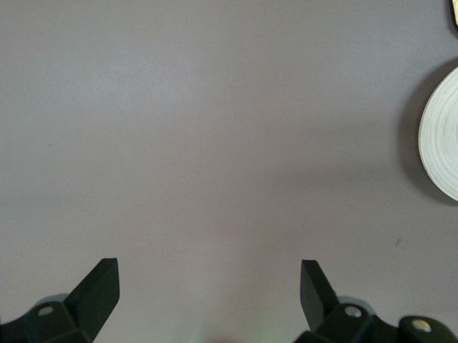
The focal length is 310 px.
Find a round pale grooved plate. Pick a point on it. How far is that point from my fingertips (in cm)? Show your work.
Where the fingertips would meet: at (209, 278), depth ≈ 16.4 cm
Round pale grooved plate: at (451, 125), depth ≈ 58.3 cm
Forward = object depth - fingertip depth = 58.3 - 16.4 = 41.9 cm
Right of the fingertips ≈ 43.3 cm
Down from the fingertips ≈ -13.0 cm
Total distance = √(forward² + right² + down²) = √(41.9² + 43.3² + (-13.0)²) = 61.6 cm
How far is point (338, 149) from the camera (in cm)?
61.9
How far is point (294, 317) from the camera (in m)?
0.695
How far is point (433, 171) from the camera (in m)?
0.583
